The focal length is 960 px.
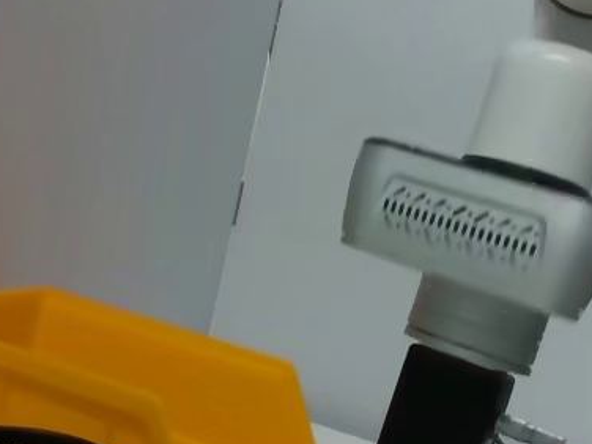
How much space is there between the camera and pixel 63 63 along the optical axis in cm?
64.0

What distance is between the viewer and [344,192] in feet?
2.98

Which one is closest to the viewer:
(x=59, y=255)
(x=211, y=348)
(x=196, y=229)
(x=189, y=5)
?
(x=211, y=348)

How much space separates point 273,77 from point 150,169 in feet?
0.69

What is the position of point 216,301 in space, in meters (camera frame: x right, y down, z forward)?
(-0.079, 0.079, 0.948)

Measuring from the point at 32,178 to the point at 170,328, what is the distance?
0.15 metres

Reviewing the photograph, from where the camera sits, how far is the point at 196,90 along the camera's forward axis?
813 mm

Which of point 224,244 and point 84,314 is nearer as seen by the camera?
point 84,314

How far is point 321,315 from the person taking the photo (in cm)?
91.6

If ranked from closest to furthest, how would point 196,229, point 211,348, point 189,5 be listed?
point 211,348 < point 189,5 < point 196,229

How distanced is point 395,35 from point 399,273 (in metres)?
0.22

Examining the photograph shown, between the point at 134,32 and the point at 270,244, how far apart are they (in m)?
0.29

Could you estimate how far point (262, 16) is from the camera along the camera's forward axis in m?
0.90

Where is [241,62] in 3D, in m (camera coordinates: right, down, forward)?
(-0.050, -0.146, 0.881)

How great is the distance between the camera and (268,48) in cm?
92.8

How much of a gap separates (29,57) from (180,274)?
0.30m

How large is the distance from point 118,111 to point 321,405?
363 millimetres

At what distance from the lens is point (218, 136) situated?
87.1 cm

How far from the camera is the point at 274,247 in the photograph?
931 millimetres

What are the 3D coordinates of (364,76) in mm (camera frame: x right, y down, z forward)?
(65, -137, 904)

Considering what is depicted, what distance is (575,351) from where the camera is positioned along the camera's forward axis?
0.84m

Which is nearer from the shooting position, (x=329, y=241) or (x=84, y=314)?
(x=84, y=314)

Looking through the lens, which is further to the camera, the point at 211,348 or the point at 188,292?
the point at 188,292
